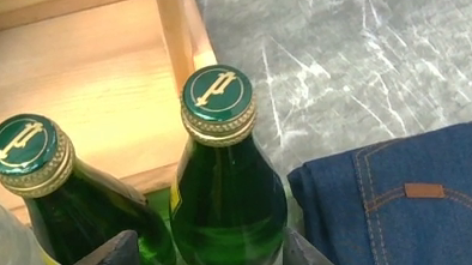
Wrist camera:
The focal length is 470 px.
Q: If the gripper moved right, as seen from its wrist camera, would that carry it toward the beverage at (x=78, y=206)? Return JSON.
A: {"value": "no"}
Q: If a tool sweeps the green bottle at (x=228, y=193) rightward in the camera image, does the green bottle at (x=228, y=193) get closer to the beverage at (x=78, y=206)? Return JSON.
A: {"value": "no"}
